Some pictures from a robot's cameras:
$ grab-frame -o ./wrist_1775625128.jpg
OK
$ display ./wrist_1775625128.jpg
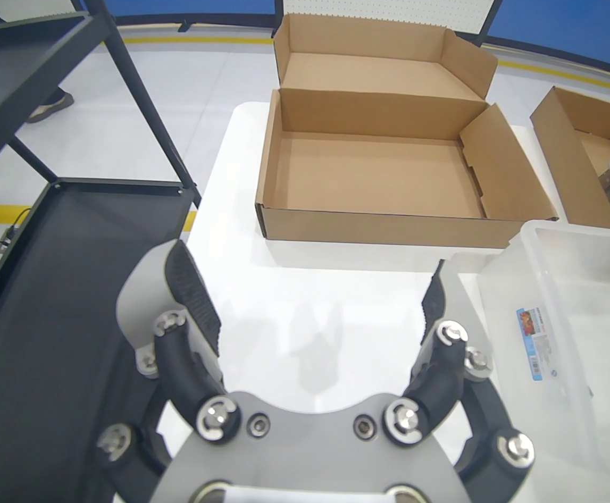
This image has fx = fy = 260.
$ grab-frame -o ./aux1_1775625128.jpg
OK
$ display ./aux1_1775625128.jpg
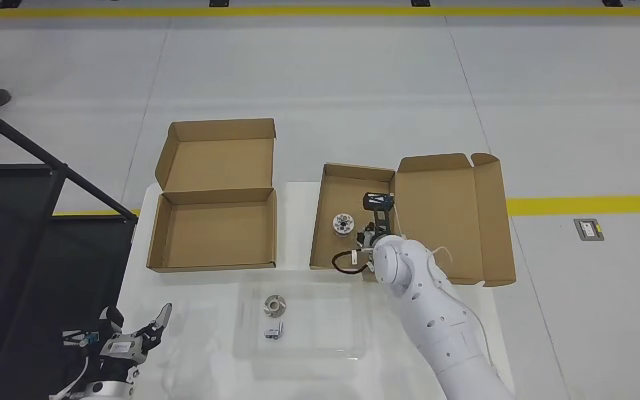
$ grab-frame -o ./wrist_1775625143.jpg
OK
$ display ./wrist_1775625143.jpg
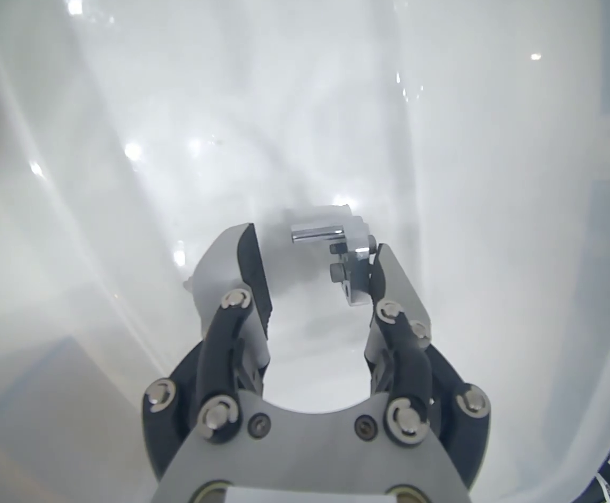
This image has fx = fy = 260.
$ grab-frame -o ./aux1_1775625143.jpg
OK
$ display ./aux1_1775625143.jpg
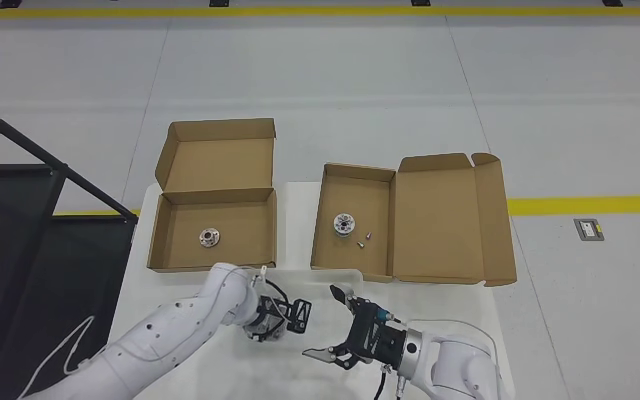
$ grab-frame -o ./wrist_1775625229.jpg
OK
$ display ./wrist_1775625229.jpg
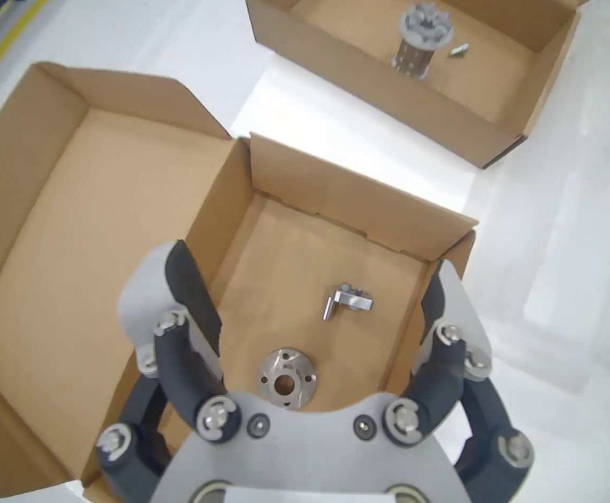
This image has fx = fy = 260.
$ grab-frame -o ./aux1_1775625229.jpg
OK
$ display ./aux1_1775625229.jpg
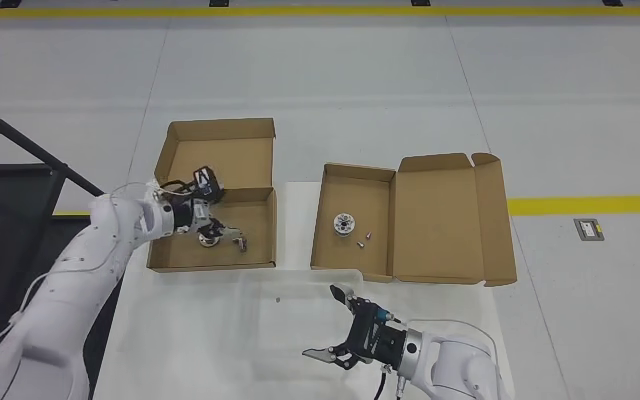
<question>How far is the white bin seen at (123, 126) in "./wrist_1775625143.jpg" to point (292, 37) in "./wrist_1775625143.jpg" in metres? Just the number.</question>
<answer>0.079</answer>
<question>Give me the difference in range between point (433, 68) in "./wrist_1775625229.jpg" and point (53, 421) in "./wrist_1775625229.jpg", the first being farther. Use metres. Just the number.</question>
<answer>0.113</answer>
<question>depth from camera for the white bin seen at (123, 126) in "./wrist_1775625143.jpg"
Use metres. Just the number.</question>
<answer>0.103</answer>
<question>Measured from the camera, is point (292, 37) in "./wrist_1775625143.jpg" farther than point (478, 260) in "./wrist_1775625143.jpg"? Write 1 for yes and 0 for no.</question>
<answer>0</answer>
